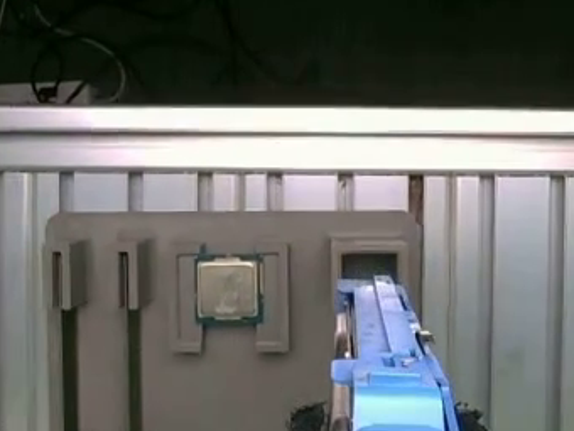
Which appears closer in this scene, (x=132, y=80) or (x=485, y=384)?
(x=485, y=384)

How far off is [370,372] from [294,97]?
109.4cm

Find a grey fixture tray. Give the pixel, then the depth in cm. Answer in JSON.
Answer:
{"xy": [134, 425], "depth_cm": 38.0}

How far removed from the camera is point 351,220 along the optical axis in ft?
1.215

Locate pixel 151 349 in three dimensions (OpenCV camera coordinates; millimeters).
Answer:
(-75, 74, 383)

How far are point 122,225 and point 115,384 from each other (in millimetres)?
89

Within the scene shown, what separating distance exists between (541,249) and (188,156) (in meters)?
0.206

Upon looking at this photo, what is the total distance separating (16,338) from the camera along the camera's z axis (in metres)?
0.396

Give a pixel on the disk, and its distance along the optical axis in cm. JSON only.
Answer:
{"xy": [392, 414], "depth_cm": 12.6}

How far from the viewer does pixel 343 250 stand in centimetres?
34.5

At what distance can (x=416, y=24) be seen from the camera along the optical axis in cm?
117.5

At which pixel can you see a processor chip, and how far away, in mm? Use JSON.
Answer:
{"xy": [230, 289], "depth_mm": 365}

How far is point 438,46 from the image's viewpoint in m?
1.176

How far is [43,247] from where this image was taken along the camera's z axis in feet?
1.186

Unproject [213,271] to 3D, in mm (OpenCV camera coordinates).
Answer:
(-39, 30, 365)

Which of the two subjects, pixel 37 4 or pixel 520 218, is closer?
pixel 520 218

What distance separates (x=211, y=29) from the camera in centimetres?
121.0

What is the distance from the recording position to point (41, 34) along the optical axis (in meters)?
1.247

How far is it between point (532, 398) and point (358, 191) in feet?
0.503
